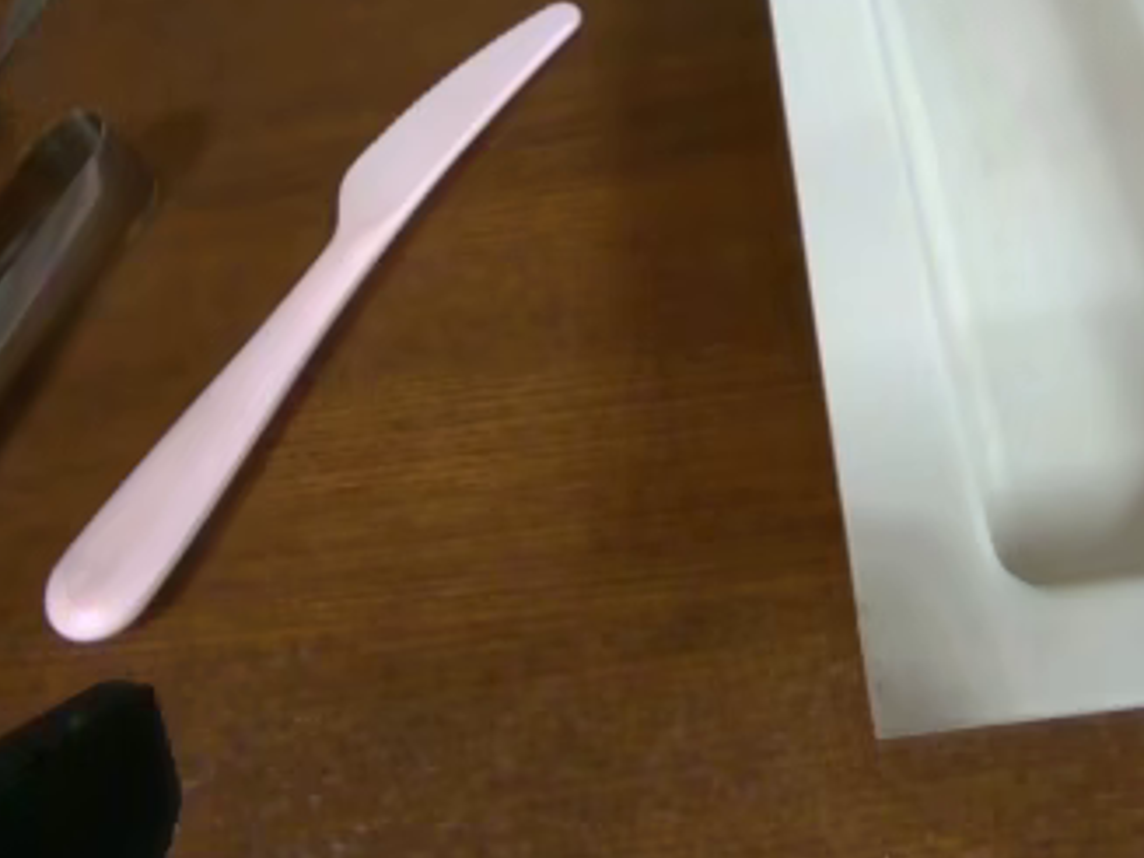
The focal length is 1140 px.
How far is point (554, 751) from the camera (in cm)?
19.0
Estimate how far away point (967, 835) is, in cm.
17.4
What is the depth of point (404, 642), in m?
0.20
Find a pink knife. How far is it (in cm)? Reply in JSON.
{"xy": [103, 583], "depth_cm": 21.5}
